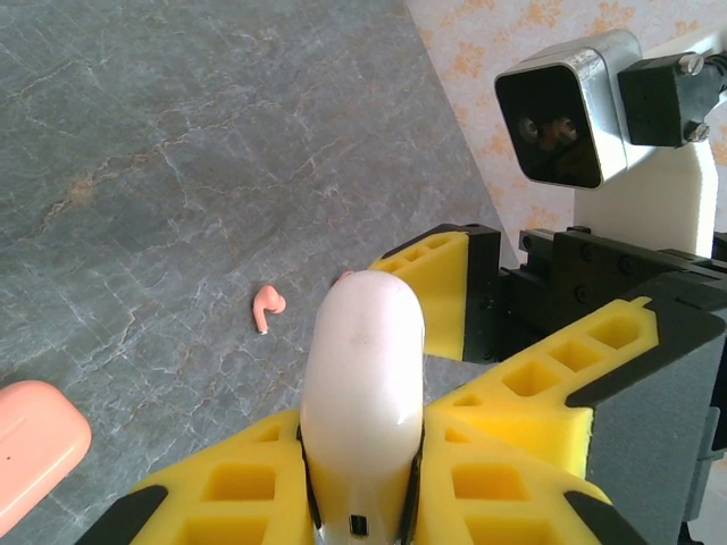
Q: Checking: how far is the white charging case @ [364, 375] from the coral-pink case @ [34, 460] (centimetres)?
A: ~18 cm
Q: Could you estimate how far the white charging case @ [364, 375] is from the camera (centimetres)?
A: ~7 cm
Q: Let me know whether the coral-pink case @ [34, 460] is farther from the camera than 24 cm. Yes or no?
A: no
